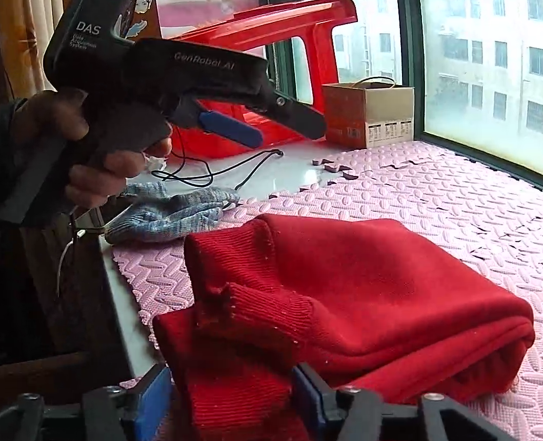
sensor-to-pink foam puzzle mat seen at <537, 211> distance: 508 millimeters
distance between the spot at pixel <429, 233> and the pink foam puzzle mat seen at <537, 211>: 246 millimeters
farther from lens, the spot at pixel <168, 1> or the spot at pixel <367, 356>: the spot at pixel <168, 1>
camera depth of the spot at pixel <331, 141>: 915 millimeters
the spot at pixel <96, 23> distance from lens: 193 millimeters
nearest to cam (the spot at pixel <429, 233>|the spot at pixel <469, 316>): the spot at pixel <469, 316>
